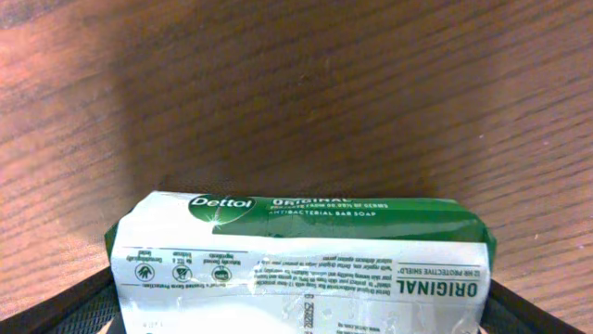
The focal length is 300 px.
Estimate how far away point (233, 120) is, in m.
0.083
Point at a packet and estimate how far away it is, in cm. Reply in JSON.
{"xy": [301, 264], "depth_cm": 6.5}
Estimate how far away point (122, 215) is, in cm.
9.4
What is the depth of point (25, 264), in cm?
10.1
